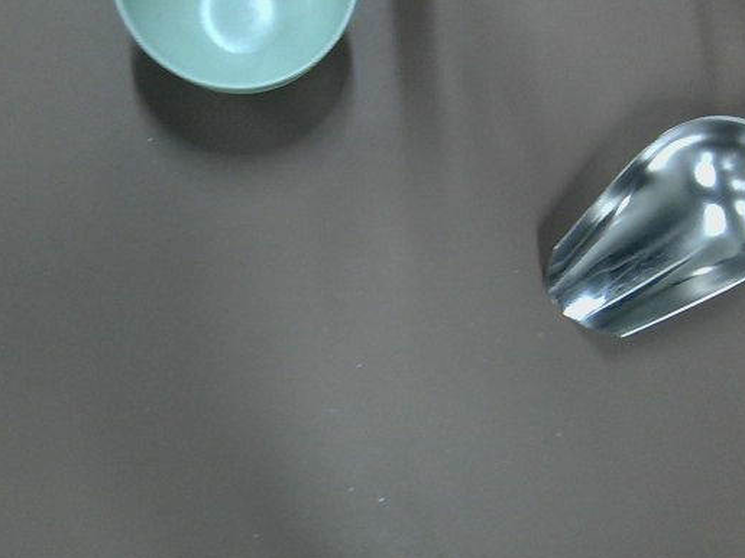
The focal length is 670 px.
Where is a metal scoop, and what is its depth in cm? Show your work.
Pixel: (686, 223)
Edge pixels: (633, 159), (711, 295)
Size in pixels = √((711 - 633)² + (295 - 159)²) = 157 px
Physical size ≈ 9.4 cm
Distance = focal length · physical size / size in pixels = 670 · 9.4 / 157 = 40.1 cm
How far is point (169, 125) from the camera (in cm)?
41.1
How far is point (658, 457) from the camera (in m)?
0.42
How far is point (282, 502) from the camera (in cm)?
40.7
